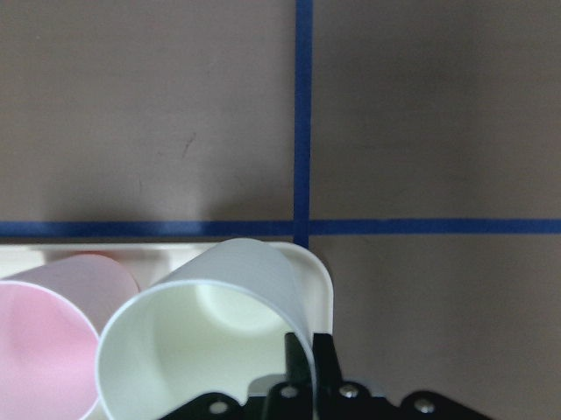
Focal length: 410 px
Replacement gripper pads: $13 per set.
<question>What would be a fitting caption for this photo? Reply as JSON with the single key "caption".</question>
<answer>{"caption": "A robot gripper reaching two cups on a pale tray"}</answer>
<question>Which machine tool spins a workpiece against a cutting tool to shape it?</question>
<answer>A lathe</answer>
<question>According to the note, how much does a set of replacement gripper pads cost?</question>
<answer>$13 per set</answer>
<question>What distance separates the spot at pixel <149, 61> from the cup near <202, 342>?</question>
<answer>16 centimeters</answer>
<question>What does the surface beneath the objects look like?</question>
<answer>It is a flat grey-brown surface marked with crossing blue lines.</answer>
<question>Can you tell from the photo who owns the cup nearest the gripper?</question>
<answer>No, the photo doesn't show who owns it.</answer>
